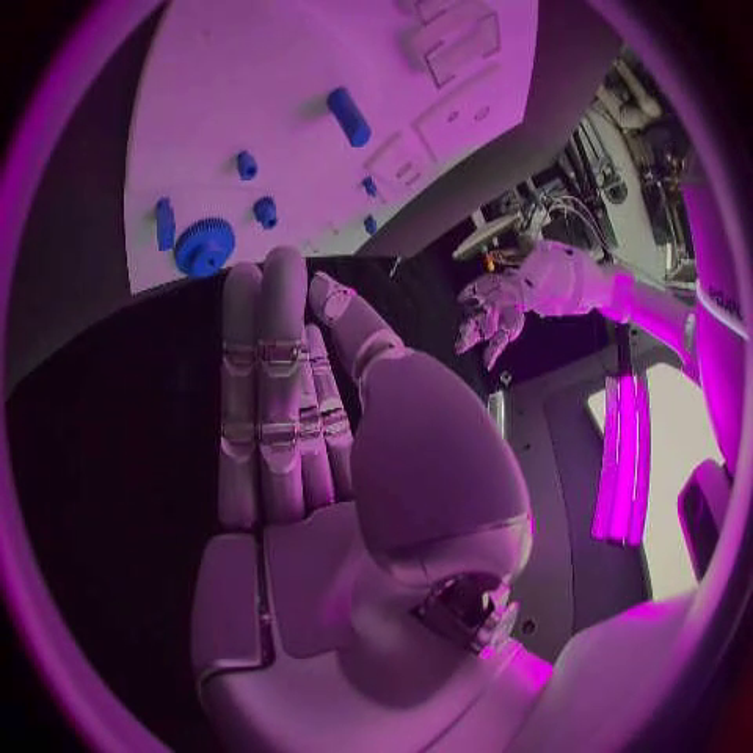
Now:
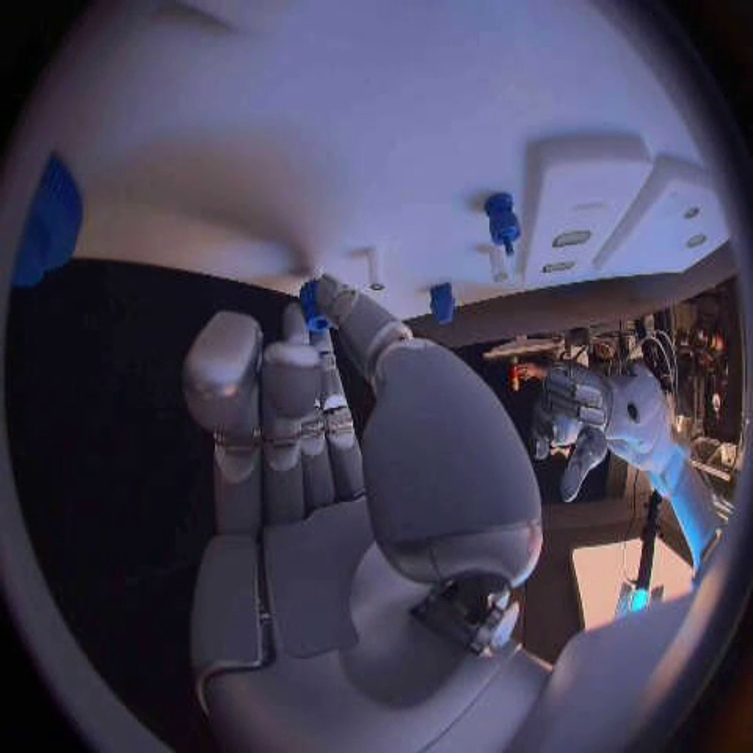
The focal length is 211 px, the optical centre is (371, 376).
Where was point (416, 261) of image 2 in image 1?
[349, 215]
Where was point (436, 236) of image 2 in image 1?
[352, 202]
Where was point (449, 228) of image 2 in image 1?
[355, 197]
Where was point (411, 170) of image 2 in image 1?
[333, 193]
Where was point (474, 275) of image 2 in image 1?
[380, 205]
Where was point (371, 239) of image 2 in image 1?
[328, 217]
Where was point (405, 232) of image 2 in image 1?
[339, 208]
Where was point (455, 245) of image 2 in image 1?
[361, 200]
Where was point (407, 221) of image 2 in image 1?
[338, 205]
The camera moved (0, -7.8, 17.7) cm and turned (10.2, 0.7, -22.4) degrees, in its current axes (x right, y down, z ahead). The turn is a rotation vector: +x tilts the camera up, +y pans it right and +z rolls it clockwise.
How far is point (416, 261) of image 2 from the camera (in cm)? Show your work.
Match in image 1: (349, 215)
Lens distortion: too large to triangulate
Depth by eye ≈ 12.8 cm
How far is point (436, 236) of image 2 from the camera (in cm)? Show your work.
Match in image 1: (352, 202)
Lens distortion: too large to triangulate
Depth by eye ≈ 10.3 cm
